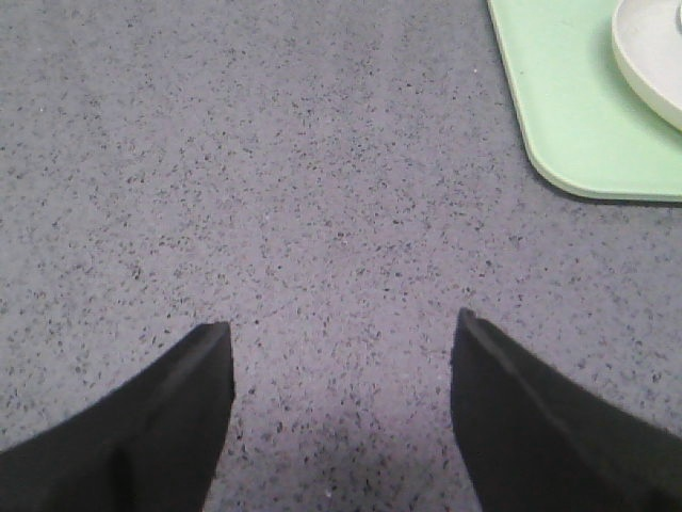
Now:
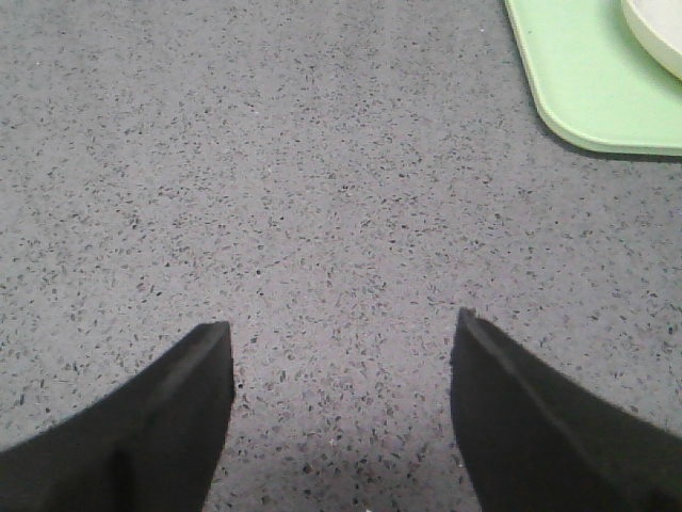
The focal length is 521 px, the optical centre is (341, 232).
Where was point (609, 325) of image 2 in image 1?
[594, 376]
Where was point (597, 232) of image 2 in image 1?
[585, 279]
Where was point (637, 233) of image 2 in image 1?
[624, 279]
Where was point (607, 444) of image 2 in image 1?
on the gripper
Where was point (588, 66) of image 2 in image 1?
[579, 106]
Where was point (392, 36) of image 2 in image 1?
[388, 76]
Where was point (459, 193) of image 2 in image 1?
[452, 240]
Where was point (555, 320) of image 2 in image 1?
hidden
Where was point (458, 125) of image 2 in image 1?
[451, 169]
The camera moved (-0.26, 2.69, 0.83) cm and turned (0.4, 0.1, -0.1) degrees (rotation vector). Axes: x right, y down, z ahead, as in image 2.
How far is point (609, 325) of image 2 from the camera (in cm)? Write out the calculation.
In image 1: (594, 376)
Lens distortion: small
Without the rotation = (594, 376) rotated by (-0.4, -0.1, 0.1) degrees = (593, 380)
Shift in y = 380 - 325 = 55 px
Pixels from centre = 380 - 232 = 148 px
Depth = (focal length * move down - pixels from centre * move ahead) / shift = (521 * 2.69 - 148 * 0.83) / 55 = (1401.49 - 122.84) / 55 = 1278.65 / 55 = 23.2 cm
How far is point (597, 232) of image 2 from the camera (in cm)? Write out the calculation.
In image 1: (585, 279)
Lens distortion: small
Without the rotation = (585, 279) rotated by (-0.4, -0.1, 0.1) degrees = (584, 283)
Shift in y = 283 - 232 = 51 px
Pixels from centre = 283 - 232 = 51 px
Depth = (focal length * move down - pixels from centre * move ahead) / shift = (521 * 2.69 - 51 * 0.83) / 51 = (1401.49 - 42.33) / 51 = 1359.16 / 51 = 26.7 cm
